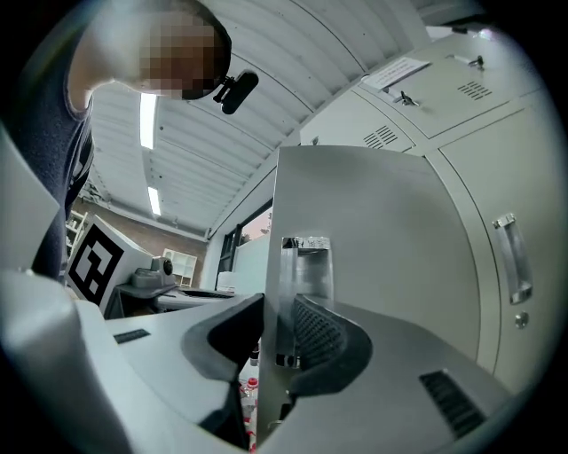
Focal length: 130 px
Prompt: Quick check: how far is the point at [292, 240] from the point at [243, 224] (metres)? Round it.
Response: Around 3.0m, point to point.

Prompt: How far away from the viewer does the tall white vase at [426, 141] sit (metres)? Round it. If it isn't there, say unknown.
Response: unknown

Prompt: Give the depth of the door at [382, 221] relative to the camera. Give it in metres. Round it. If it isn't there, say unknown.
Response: 0.1m.

